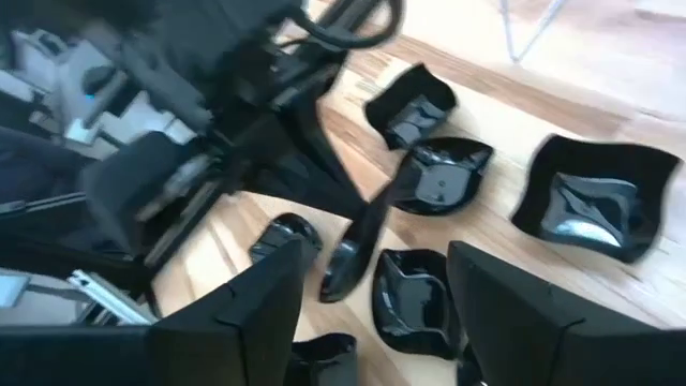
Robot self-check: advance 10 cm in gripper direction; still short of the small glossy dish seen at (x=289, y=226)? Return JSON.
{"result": true}
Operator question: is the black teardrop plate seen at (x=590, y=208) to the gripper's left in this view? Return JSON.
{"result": false}
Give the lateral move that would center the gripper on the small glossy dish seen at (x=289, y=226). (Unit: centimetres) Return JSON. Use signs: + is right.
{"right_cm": -7.1}
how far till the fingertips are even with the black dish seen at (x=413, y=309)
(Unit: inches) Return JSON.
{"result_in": 5.7}
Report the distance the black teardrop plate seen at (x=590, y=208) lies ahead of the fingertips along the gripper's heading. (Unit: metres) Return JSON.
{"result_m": 0.145}
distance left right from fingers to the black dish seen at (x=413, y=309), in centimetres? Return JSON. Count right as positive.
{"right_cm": 4.9}
